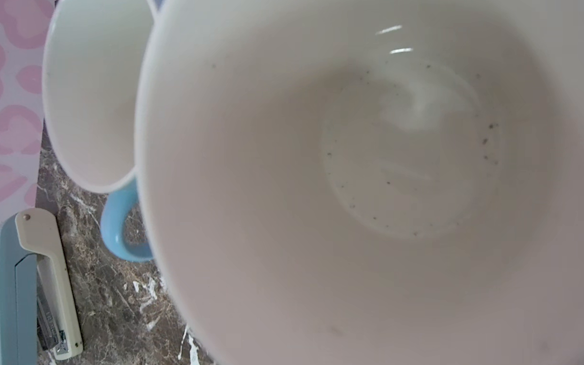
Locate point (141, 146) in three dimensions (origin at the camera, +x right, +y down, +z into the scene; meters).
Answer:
(-0.031, -0.007, 0.070)

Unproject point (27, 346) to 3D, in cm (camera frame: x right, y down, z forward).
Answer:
(-25.2, 14.5, 33.7)

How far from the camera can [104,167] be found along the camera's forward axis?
0.15m

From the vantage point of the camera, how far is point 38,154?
0.46 m

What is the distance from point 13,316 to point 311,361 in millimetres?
385

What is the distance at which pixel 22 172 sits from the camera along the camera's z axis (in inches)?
17.75

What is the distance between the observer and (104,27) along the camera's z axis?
5.96 inches

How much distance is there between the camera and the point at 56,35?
146mm

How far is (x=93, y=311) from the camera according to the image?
356mm

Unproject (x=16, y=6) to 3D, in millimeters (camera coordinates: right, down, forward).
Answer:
(-320, -194, 390)

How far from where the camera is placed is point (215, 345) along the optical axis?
6.8cm

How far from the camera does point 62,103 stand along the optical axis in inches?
6.04

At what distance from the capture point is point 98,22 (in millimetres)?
148
